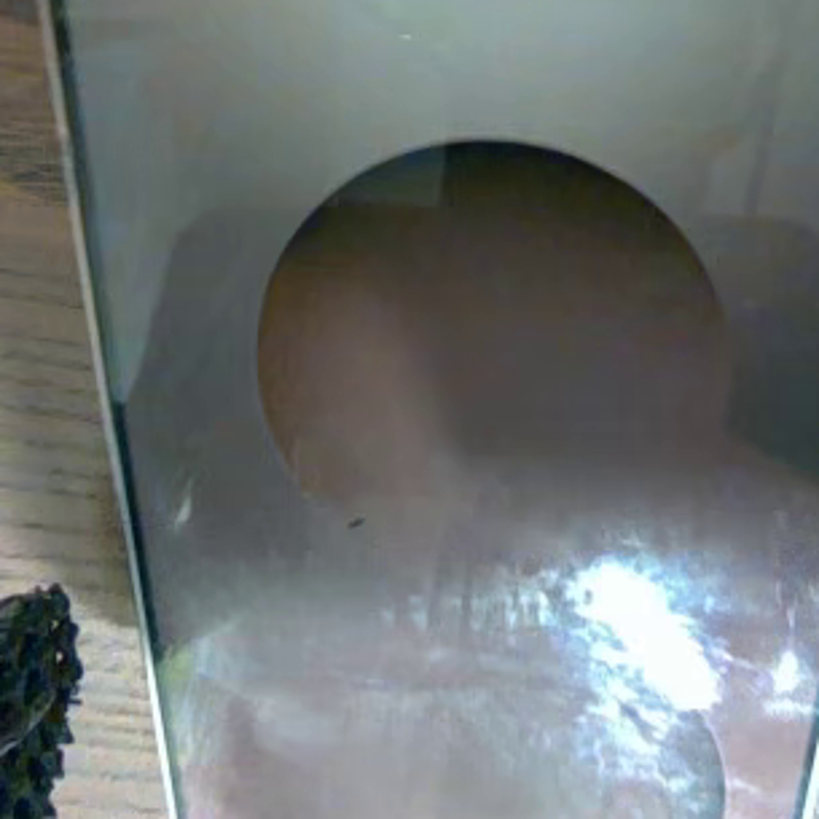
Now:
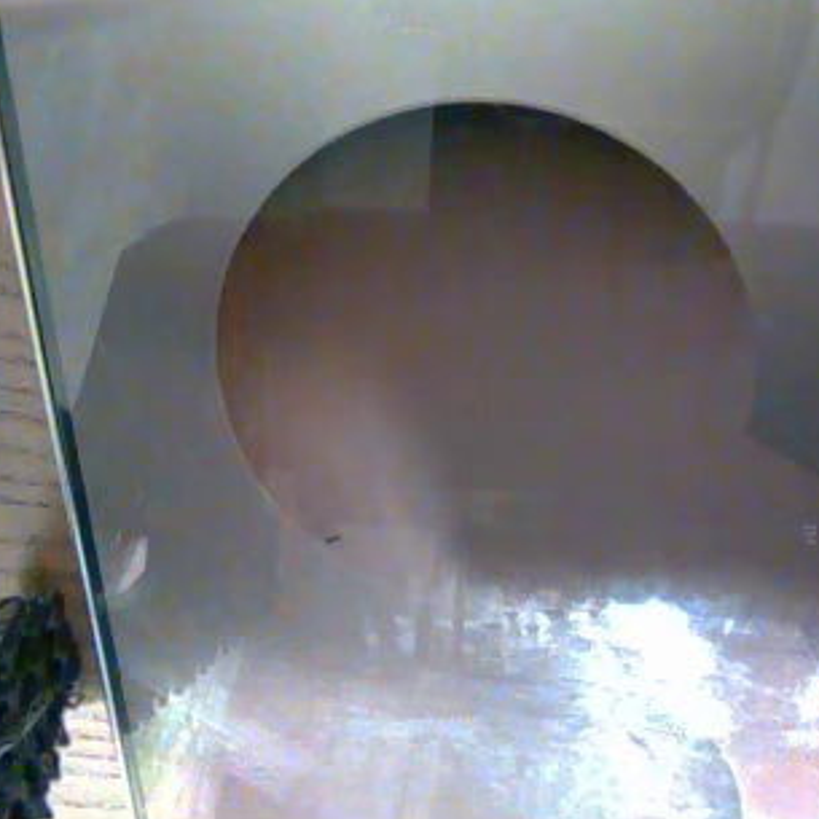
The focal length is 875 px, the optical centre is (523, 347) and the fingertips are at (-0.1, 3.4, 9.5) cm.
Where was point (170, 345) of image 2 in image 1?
[215, 349]
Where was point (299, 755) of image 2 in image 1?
[321, 725]
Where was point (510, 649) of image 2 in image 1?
[513, 626]
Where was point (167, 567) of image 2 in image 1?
[205, 552]
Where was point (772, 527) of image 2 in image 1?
[747, 511]
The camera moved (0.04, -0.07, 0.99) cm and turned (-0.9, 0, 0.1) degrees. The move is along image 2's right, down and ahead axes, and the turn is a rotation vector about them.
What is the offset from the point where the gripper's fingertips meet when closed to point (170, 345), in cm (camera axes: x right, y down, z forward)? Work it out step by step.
Match in image 1: (215, 349)
Lens distortion: small
Corrected for the turn = (215, 349) rotated by (0.9, 0, -0.1) degrees = (215, 336)
Disparity in x = 215 - 170 = 45 px
Pixels from centre = 215 - 523 = -308 px
Depth = (focal length × move right - pixels from centre × move ahead) / disparity = (875 × 0.04 - (-308) × 0.99) / 45 = (35 - (-304.92)) / 45 = 339.92 / 45 = 7.6 cm
Right of the camera = (x - centre x) × depth / focal length = (170 - 523) × 7.6 / 875 = -3.1 cm
Down from the camera = (y - centre y) × depth / focal length = (345 - 347) × 7.6 / 875 = 0.0 cm
From the fingertips = (right, down, depth) - fingertips = (-3.1, 0.0, 7.6) - (-0.1, 3.4, 9.5) = (-3.0, -3.4, -1.9) cm
If I closed now, would that point be between the fingertips? no
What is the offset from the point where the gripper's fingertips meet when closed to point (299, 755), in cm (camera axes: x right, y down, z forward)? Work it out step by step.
Match in image 1: (321, 725)
Lens distortion: small
Corrected for the turn = (321, 725) rotated by (0.9, 0, -0.1) degrees = (323, 709)
Disparity in y = 709 - 755 = -46 px
Pixels from centre = 709 - 347 = 362 px
Depth = (focal length × move down - pixels from centre × move ahead) / disparity = (875 × (-0.07) - 362 × 0.99) / (-46) = (-61.25 - 358.38) / (-46) = -419.63 / (-46) = 9.1 cm
Right of the camera = (x - centre x) × depth / focal length = (299 - 523) × 9.1 / 875 = -2.3 cm
Down from the camera = (y - centre y) × depth / focal length = (755 - 347) × 9.1 / 875 = 4.2 cm
From the fingertips = (right, down, depth) - fingertips = (-2.3, 4.2, 9.1) - (-0.1, 3.4, 9.5) = (-2.2, 0.8, -0.4) cm
If I closed now, would that point be between the fingertips? maybe
